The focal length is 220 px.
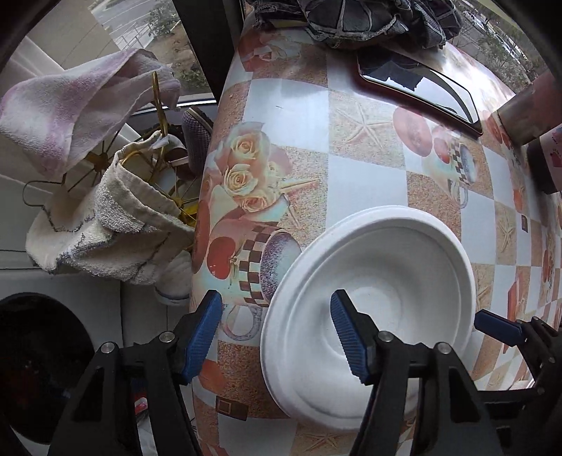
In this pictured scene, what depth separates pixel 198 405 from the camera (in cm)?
12.2

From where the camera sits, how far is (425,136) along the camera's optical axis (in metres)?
0.130

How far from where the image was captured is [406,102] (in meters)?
0.132

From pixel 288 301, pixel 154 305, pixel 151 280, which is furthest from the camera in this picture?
pixel 154 305

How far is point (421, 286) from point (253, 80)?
0.187 meters

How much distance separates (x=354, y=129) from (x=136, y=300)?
0.870m

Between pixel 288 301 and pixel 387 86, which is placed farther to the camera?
pixel 387 86

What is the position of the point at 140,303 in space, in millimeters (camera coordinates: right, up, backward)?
(-524, -252, -681)

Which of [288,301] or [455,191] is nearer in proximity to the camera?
[288,301]

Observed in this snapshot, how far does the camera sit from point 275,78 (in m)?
0.133

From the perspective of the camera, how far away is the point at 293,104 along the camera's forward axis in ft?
0.429

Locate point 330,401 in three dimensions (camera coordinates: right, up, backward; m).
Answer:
(0.028, -0.090, -0.092)

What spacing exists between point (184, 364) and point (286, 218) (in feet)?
0.302

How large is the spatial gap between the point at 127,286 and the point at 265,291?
82.2cm

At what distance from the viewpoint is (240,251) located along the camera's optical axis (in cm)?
12.4

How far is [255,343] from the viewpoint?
0.394 ft

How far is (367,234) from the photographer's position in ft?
0.323
